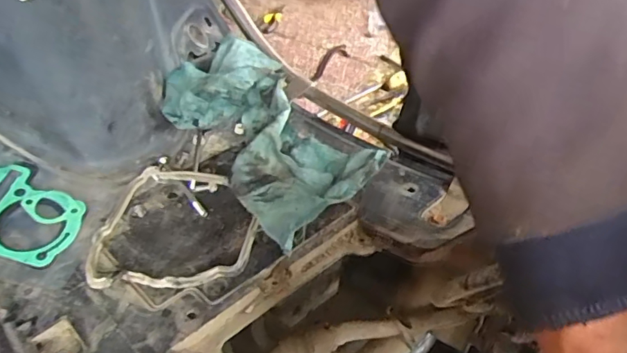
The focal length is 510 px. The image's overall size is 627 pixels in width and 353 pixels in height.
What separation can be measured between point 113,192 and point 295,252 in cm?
20.3

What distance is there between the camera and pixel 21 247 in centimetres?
45.8

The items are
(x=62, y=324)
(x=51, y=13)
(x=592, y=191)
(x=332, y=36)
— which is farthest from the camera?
(x=332, y=36)

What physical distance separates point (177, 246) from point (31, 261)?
0.407 ft

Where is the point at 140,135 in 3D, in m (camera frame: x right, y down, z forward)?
(-0.179, -0.042, 0.533)

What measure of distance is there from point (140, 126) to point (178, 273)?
0.184 metres

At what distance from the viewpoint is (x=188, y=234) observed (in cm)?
46.0

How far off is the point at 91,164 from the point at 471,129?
16.63 inches

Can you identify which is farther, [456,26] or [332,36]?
[332,36]

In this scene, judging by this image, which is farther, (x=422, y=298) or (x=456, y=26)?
(x=422, y=298)

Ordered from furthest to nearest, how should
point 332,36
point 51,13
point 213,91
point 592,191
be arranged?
point 332,36
point 213,91
point 51,13
point 592,191

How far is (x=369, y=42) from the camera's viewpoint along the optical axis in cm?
137.2

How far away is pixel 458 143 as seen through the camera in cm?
21.6

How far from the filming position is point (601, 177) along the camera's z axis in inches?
7.41

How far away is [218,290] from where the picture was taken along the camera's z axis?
1.371 ft

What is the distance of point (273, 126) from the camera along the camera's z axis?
52.1 centimetres

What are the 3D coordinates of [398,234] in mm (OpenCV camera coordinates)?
(72, 49, 435)

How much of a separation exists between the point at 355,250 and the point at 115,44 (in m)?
0.301

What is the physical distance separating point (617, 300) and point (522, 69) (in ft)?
0.303

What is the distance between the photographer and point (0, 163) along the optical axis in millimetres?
499

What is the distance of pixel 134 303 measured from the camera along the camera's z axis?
1.312 feet

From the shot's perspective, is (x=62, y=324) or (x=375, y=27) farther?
(x=375, y=27)

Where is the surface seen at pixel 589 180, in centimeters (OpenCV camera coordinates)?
(10.0, 0.2, 18.8)
